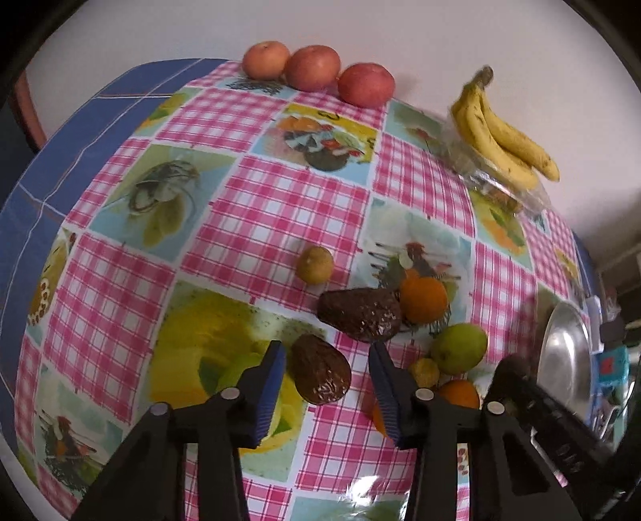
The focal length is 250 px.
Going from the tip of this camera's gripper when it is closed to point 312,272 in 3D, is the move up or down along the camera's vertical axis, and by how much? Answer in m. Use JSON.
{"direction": "up", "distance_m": 0.041}

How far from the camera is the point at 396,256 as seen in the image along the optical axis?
0.198 metres

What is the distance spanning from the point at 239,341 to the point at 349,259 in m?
0.101

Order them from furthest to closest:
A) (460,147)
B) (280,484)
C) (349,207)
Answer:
(460,147)
(349,207)
(280,484)

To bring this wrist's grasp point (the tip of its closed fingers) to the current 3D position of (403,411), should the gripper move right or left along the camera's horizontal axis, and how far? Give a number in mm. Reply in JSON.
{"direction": "right", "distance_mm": 25}

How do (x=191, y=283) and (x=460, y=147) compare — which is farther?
(x=460, y=147)

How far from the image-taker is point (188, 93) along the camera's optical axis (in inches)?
8.71

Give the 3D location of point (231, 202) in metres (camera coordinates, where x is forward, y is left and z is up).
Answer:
(0.183, 0.076, 0.065)

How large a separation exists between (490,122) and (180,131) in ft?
1.200

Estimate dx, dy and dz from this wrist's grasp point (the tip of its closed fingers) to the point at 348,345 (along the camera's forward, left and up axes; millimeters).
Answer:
(36, -17, -9)

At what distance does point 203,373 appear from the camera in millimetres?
139

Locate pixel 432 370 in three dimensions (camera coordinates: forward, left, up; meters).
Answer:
(0.152, -0.075, -0.062)

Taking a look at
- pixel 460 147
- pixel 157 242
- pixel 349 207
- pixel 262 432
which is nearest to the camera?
pixel 262 432

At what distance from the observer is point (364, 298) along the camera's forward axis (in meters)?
0.152

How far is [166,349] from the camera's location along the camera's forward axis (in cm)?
13.7

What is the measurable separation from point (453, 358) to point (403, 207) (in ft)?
0.461

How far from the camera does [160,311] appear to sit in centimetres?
14.4

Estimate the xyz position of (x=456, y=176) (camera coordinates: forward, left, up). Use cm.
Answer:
(26.6, -17.1, 13.7)

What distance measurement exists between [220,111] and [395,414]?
317 mm

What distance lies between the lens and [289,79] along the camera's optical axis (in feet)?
0.826

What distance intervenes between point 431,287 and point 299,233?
0.348 ft

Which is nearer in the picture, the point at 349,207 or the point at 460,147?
the point at 349,207

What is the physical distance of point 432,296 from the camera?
0.160m

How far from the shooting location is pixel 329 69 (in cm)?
23.4

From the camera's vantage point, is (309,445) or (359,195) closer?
(309,445)

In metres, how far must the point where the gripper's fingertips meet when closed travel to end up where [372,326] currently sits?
0.035
